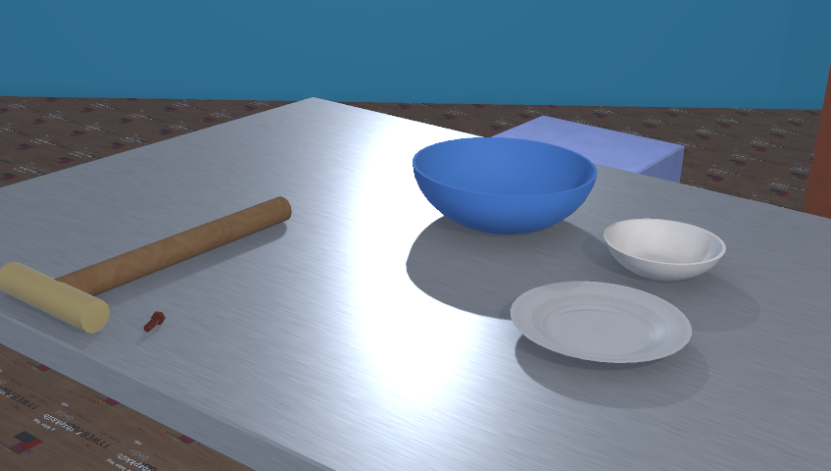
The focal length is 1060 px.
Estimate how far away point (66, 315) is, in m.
0.82
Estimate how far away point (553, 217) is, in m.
1.00
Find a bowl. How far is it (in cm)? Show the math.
Position in the image: (663, 248)
Edge pixels: (609, 249), (725, 249)
Apparent size = 725 − 609 = 116 px
Actual size ≈ 10.8 cm
Depth = focal length × actual size ÷ apparent size = 1060 × 10.8 ÷ 116 = 98.7 cm
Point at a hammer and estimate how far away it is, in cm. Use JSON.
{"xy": [130, 266], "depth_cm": 89.4}
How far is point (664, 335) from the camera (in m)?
0.83
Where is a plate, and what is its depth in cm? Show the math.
Position in the image: (601, 322)
Edge pixels: (510, 309), (691, 335)
Apparent size = √((691 − 510)² + (335 − 309)²) = 183 px
Actual size ≈ 14.2 cm
Depth = focal length × actual size ÷ apparent size = 1060 × 14.2 ÷ 183 = 82.3 cm
